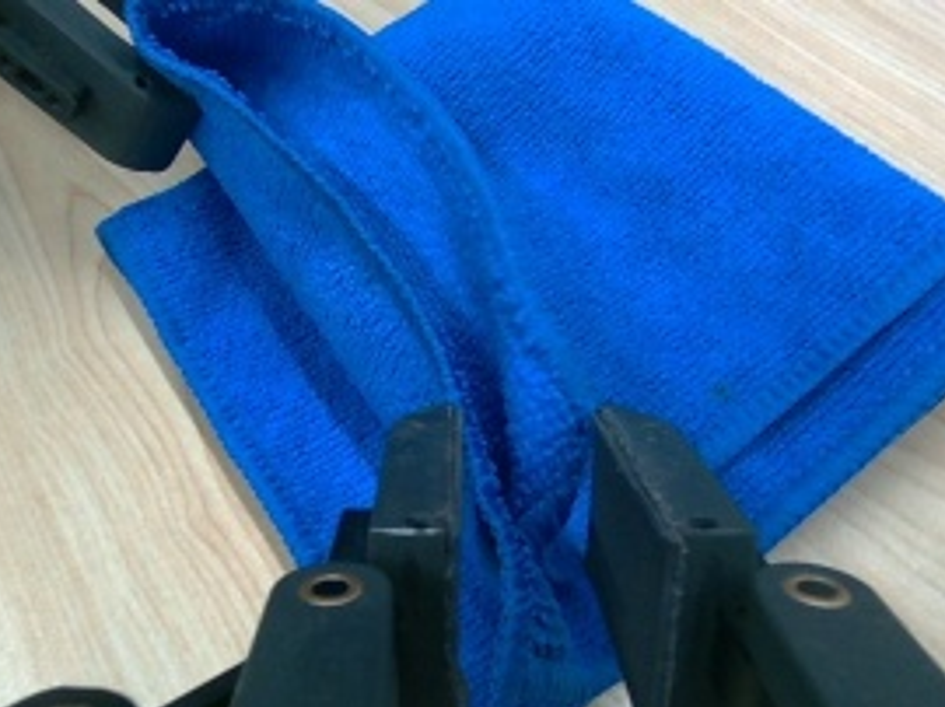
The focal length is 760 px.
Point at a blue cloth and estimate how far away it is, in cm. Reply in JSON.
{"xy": [509, 148], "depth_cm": 17.0}
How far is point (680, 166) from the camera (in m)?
0.160
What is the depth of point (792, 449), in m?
0.133
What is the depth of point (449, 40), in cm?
18.0
